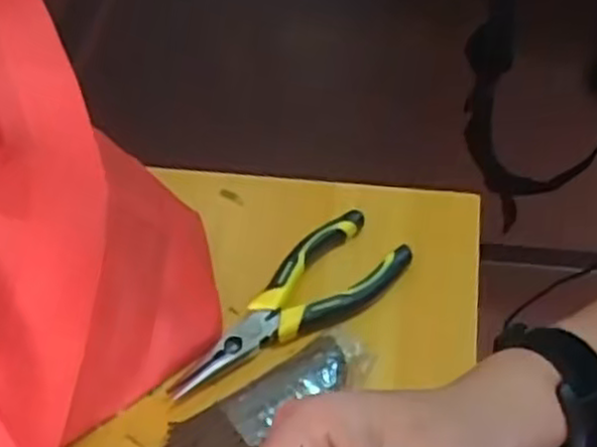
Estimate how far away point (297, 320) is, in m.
0.44
